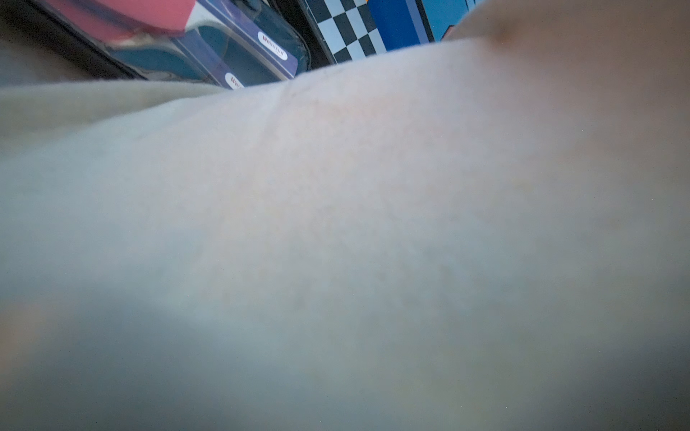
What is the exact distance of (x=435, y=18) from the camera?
45.8 cm

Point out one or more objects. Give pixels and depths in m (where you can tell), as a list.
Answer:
- chequered board [347,33]: 0.340 m
- red paddle [155,16]

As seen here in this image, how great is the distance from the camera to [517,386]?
0.226 feet

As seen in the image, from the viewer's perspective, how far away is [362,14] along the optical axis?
37.0 centimetres

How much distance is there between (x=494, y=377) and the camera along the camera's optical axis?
7.2 centimetres

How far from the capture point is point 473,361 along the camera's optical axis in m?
0.07

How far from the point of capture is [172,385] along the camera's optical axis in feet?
0.25

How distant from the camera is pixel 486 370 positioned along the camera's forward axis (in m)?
0.07

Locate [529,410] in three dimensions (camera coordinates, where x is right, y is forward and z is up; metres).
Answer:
(0.048, 0.060, -0.046)

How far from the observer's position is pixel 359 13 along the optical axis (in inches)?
14.34

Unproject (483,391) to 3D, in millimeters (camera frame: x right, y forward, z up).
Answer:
(42, 70, -49)
